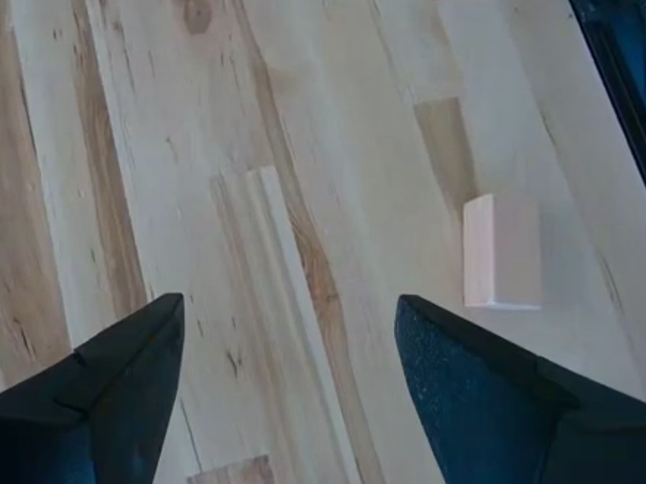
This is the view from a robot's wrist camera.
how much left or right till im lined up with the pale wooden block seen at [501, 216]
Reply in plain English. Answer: Something like 11.9 cm right.
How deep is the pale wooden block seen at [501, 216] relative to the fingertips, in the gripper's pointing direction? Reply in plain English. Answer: Roughly 14.2 cm ahead of the tips.
